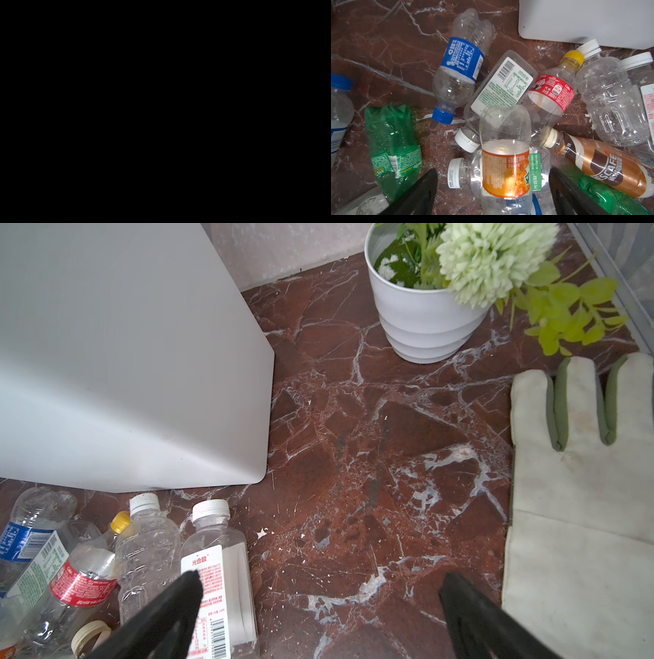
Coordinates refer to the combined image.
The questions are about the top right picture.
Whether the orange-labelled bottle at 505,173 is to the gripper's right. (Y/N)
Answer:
Y
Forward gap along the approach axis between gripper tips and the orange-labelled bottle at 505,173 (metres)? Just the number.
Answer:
0.019
